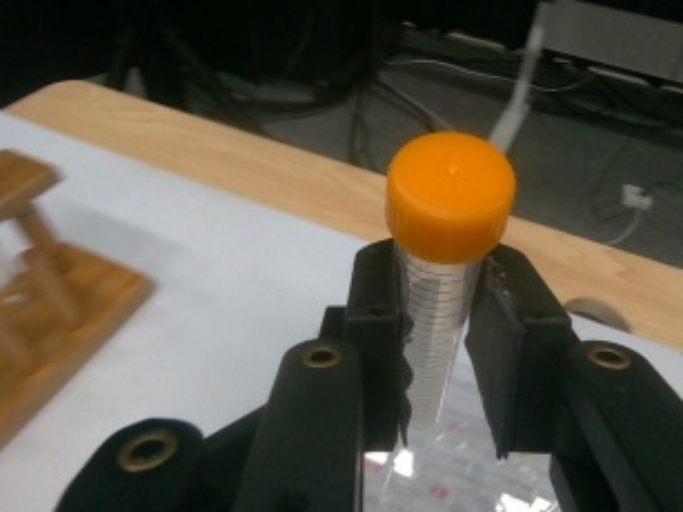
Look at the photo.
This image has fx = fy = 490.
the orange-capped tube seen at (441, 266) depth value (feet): 0.2
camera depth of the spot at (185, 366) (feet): 0.9
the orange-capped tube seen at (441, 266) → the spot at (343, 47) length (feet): 5.3
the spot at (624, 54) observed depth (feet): 4.4
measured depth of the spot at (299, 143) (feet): 4.9
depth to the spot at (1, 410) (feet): 0.8
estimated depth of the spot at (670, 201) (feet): 4.3
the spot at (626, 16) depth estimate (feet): 4.2
